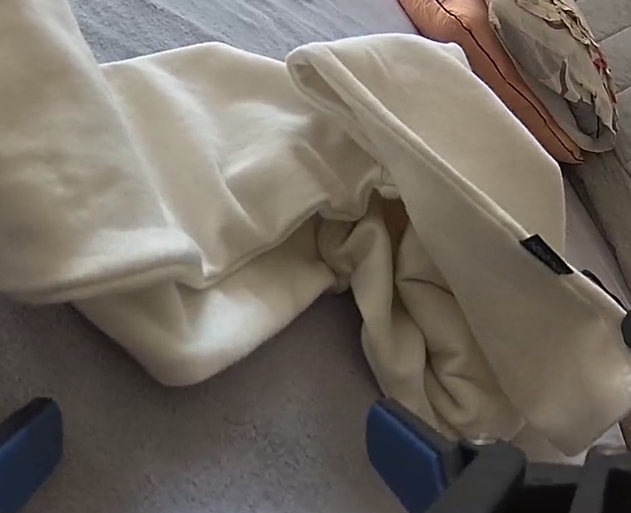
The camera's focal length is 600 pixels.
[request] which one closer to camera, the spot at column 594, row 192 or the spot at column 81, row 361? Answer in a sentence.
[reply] Pretty sure it's the spot at column 81, row 361.
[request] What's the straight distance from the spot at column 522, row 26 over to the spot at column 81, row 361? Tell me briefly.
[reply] Around 76.5 centimeters, point to point.
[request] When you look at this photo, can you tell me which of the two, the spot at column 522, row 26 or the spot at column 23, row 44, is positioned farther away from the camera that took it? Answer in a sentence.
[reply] My answer is the spot at column 522, row 26.
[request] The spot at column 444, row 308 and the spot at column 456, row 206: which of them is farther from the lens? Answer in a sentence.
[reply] The spot at column 444, row 308 sits farther back.
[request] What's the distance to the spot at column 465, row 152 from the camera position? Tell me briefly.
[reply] Depth: 24.9 centimeters.
